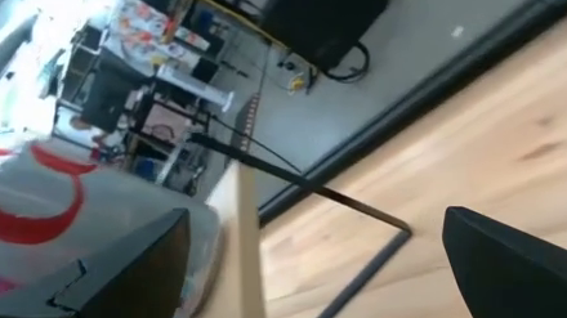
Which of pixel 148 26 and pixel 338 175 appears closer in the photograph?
pixel 338 175

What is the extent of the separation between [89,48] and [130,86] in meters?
0.562

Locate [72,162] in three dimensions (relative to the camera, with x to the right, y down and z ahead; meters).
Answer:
(-0.096, 0.002, 0.190)

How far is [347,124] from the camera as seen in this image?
2.364 m

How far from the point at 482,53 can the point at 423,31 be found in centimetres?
189.5

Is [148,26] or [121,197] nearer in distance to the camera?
[121,197]

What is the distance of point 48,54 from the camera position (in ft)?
12.971

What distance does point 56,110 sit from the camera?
4450 millimetres

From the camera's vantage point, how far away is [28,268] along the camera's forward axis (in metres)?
0.166

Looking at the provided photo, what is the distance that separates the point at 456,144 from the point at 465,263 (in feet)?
0.747

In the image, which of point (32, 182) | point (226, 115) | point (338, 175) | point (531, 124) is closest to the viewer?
point (32, 182)

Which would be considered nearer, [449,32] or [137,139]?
[449,32]

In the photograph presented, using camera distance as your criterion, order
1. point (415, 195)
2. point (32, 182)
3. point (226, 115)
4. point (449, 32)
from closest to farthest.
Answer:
point (32, 182) → point (415, 195) → point (449, 32) → point (226, 115)

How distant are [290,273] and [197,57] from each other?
455.4 centimetres

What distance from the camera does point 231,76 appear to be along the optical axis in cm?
504.9

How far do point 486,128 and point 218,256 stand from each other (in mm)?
201

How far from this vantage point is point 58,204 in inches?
6.85

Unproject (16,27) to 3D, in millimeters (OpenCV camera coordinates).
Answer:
(-2384, -1173, 3661)

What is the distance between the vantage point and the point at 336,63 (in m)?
2.670

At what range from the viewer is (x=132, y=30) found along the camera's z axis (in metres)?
4.439

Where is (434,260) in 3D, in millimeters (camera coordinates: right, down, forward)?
(101, 68, 279)

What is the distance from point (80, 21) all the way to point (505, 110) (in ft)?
15.652

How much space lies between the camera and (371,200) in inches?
14.44
